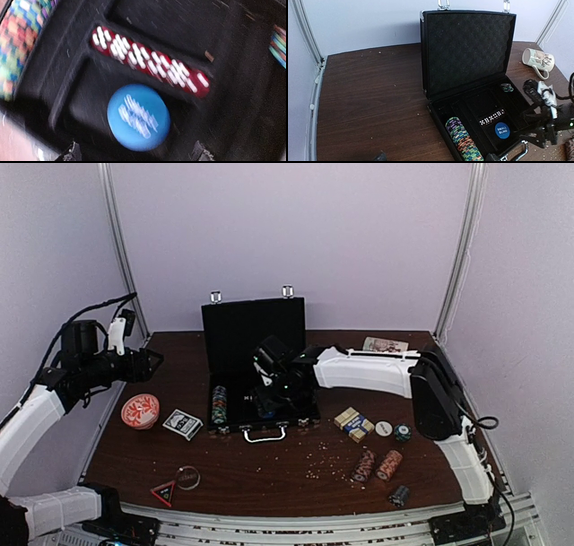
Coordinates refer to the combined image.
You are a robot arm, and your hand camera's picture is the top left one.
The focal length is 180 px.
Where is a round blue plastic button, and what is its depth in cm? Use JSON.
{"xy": [138, 116], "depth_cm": 13.6}
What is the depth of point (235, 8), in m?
0.133
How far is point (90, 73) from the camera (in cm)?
14.8
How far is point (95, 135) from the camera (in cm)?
13.7
